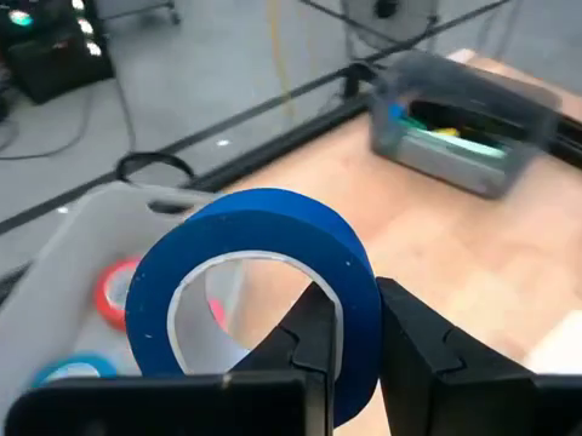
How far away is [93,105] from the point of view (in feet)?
6.849

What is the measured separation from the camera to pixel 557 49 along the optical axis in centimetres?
253.4

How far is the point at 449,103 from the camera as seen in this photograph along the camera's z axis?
47.0 cm

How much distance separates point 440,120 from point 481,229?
153mm

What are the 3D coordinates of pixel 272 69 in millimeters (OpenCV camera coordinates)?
(-112, -907, 2416)

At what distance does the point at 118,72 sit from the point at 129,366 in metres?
2.385

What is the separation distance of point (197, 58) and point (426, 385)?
8.729 ft

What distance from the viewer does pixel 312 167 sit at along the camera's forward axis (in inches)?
18.77

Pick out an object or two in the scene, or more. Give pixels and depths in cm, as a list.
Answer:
- blue tape roll (256, 285): 36.4 cm

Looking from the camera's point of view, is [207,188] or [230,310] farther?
[207,188]

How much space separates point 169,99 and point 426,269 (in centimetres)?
205.5

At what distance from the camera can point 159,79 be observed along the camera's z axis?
228.0 cm

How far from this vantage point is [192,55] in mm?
2485

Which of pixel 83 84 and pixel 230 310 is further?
pixel 83 84

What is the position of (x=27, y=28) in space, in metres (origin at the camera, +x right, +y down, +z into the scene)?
(-1.222, -0.882, 1.891)

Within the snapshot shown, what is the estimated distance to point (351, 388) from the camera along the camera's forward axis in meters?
0.090

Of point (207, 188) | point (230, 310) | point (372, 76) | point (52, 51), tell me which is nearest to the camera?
point (230, 310)

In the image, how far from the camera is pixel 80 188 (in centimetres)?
169.8
